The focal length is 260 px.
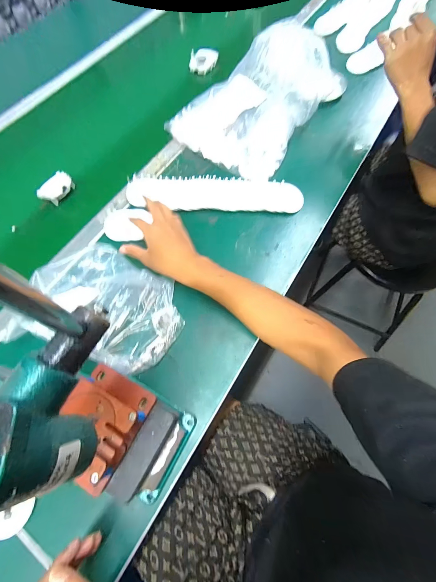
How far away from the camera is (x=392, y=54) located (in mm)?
484

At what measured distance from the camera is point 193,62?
68.9 centimetres

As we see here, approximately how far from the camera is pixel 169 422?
0.31 meters

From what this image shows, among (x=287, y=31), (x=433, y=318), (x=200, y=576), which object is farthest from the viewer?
(x=433, y=318)

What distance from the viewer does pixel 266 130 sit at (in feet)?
1.75

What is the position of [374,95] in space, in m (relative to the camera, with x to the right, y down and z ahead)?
(0.369, -0.460, 0.620)

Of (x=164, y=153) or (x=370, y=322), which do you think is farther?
(x=370, y=322)

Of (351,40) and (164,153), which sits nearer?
(164,153)

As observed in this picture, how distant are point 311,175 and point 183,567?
0.69m

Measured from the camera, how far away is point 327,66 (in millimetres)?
523

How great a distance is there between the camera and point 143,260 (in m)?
0.42

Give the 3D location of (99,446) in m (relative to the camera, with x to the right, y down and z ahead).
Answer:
(-0.118, 0.155, 0.263)

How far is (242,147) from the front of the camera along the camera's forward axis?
0.55m

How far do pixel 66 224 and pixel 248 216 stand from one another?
0.37m

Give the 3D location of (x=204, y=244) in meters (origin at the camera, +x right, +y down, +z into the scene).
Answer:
(-0.024, -0.083, 0.474)

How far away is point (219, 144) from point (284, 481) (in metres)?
0.65

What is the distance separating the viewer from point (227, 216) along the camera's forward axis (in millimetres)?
497

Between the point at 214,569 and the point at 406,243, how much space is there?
759 millimetres

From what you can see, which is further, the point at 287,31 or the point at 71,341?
the point at 287,31

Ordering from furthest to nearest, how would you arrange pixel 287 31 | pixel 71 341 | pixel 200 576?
1. pixel 287 31
2. pixel 200 576
3. pixel 71 341

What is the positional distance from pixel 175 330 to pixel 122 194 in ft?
1.03

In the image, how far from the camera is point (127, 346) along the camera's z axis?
0.40 meters

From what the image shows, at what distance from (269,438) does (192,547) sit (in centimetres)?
19.9
